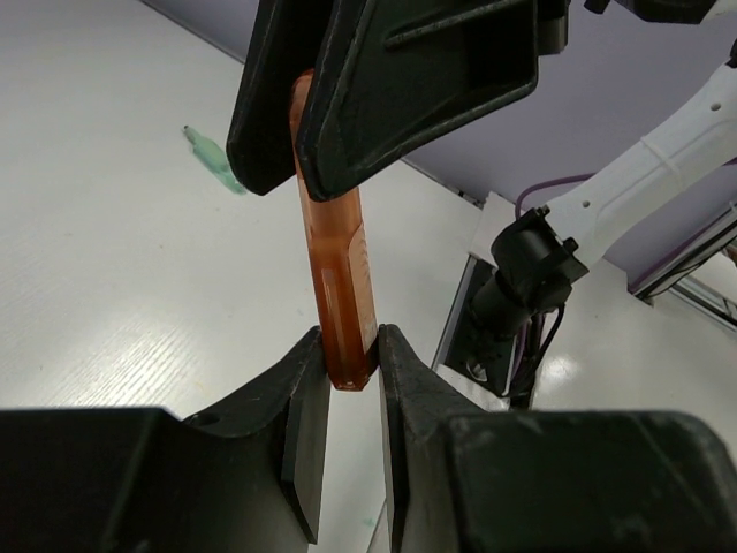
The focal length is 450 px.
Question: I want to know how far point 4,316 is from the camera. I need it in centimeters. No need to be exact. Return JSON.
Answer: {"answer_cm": 33}

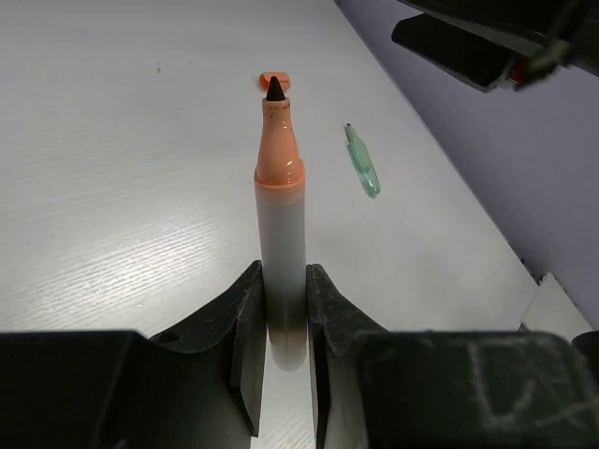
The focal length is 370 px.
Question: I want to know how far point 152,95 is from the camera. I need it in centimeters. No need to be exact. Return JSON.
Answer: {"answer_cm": 37}

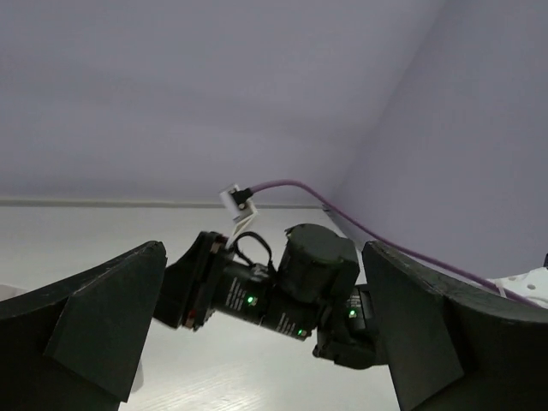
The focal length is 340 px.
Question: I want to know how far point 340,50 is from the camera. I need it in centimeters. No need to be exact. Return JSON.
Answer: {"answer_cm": 81}

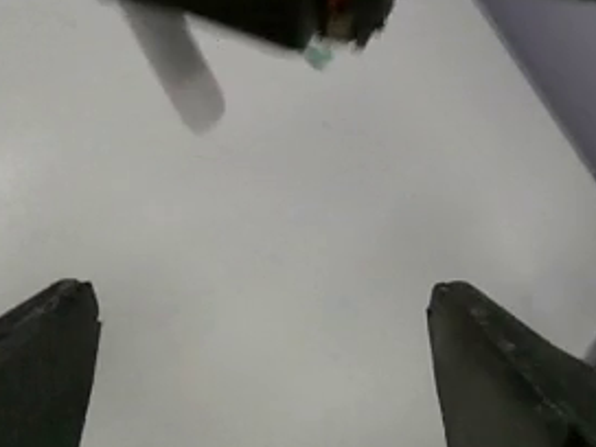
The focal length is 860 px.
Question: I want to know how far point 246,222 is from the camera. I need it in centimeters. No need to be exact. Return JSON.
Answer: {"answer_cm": 47}

